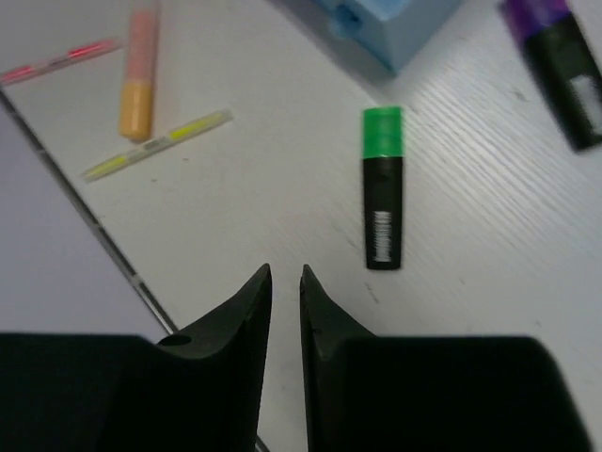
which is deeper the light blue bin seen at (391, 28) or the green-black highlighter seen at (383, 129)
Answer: The green-black highlighter is further away.
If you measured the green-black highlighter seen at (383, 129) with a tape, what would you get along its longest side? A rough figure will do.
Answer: It's about 10 cm long.
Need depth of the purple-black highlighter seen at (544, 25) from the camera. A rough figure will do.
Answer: Close to 20 cm.
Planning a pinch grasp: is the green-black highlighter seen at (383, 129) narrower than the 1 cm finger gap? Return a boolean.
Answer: False
